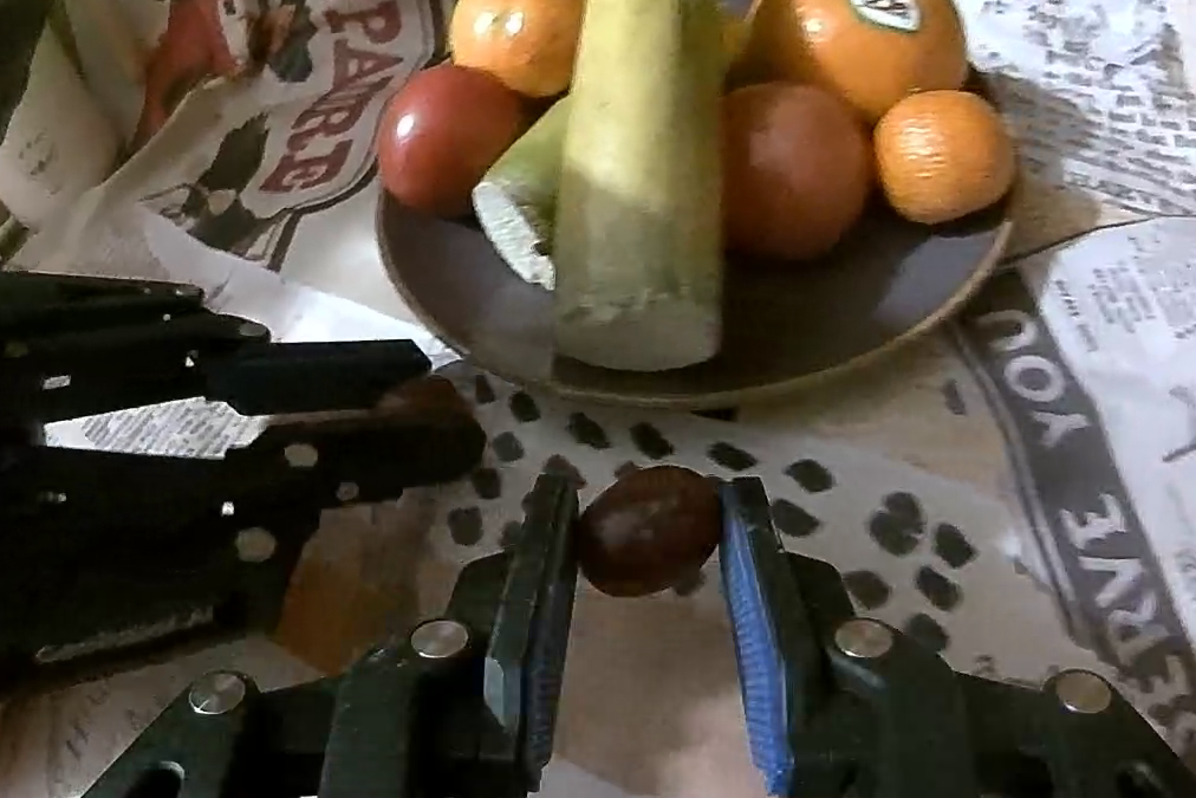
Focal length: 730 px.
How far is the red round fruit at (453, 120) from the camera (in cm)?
20.7
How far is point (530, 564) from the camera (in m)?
0.094
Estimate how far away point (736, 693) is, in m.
0.127
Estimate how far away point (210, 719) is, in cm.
6.1
